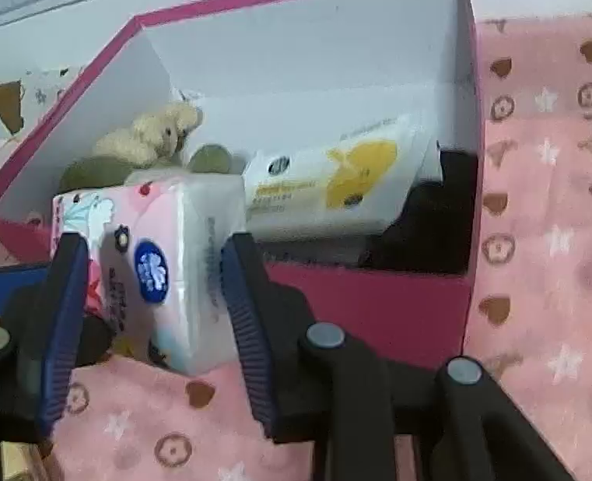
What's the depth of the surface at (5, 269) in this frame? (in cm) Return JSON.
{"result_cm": 15.2}
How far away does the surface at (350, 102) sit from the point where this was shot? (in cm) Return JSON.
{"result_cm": 38.4}
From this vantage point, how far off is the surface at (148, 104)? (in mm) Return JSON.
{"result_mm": 414}
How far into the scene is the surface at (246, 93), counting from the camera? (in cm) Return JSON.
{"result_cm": 42.9}
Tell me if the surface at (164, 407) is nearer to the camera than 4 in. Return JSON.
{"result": false}
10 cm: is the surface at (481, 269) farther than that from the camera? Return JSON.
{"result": true}
